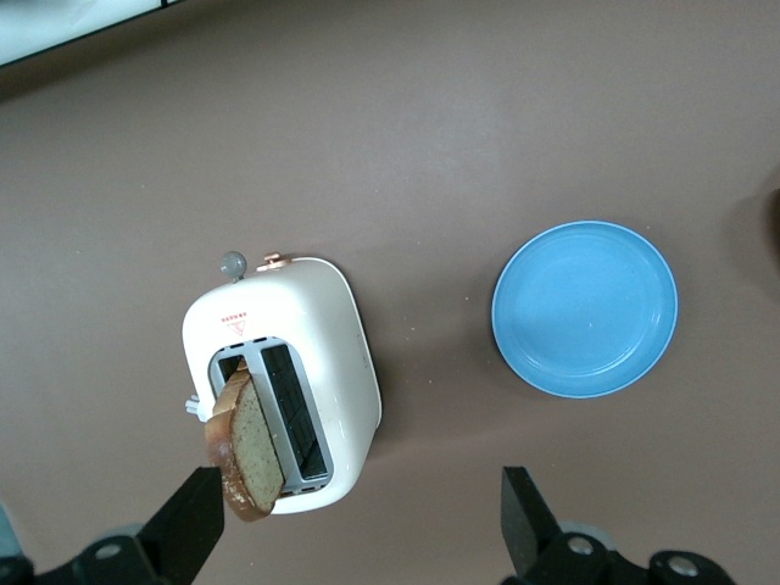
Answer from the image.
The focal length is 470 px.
Suppose the blue plate seen at (586, 295) gets nudged to the left in the picture; would it end up more centred?
yes
Is 'go left' good advice for getting the gripper to the toaster, judging by the camera view?
yes
If the gripper needs to retreat from the toaster, does it go left or right from the camera's viewpoint?
right
